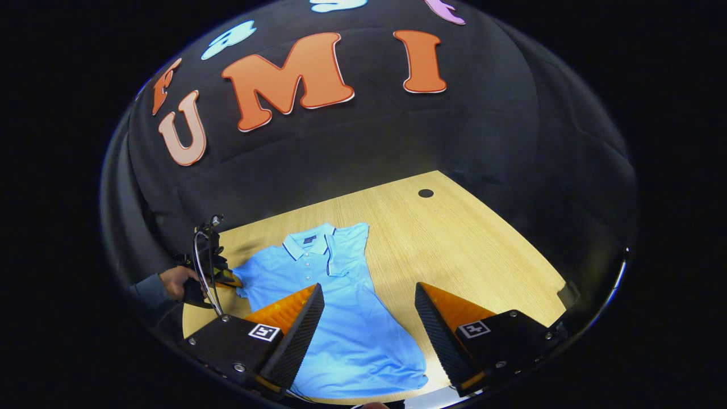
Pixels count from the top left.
**Question:** please estimate depth for the surface at (312, 280)
A: 55.8 inches B: 22.8 inches C: 35.6 inches D: 14.5 inches
**Answer:** D

**Question:** How much greater is the camera distance to the surface at (293, 204) than to the surface at (289, 86)?
A: 4.3 inches B: 7.1 inches C: 11.7 inches
**Answer:** C

**Question:** Would the surface at (416, 86) be more than 30 inches from the camera in this shot?
A: Yes B: No
**Answer:** B

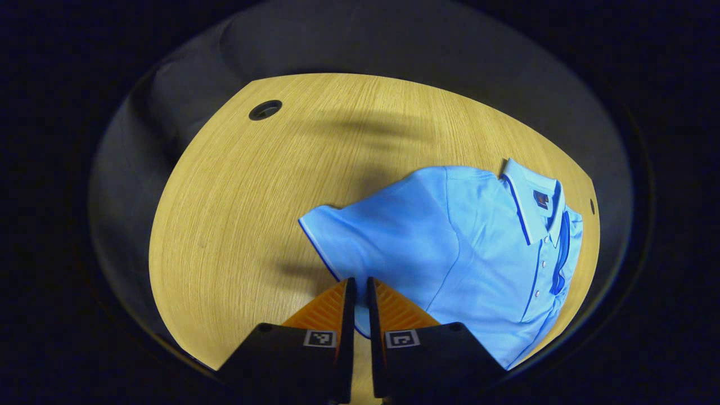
**Question:** please estimate depth for the surface at (309, 200)
A: 3.5 inches B: 2.0 inches C: 6.3 inches
**Answer:** C

**Question:** How much greater is the camera distance to the surface at (476, 152) than to the surface at (405, 224)?
A: 5.3 inches B: 3.3 inches C: 2.1 inches D: 1.3 inches
**Answer:** D

**Question:** Would the surface at (257, 91) be more than 20 inches from the camera in this shot?
A: No B: Yes
**Answer:** A

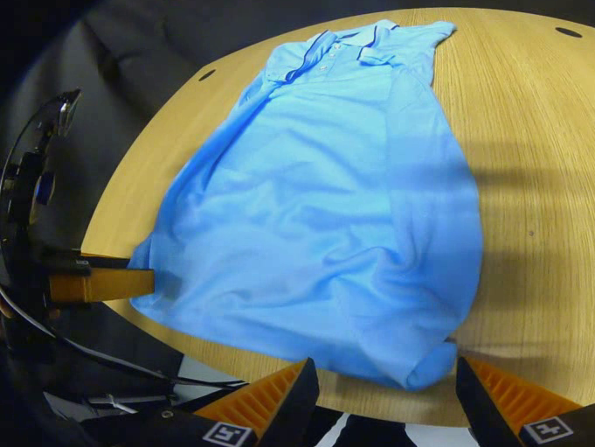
**Question:** please estimate depth for the surface at (207, 142)
A: 67.8 inches B: 11.7 inches C: 21.0 inches D: 37.8 inches
**Answer:** B

**Question:** Would the surface at (217, 76) be more than 41 inches from the camera in this shot?
A: No B: Yes
**Answer:** A

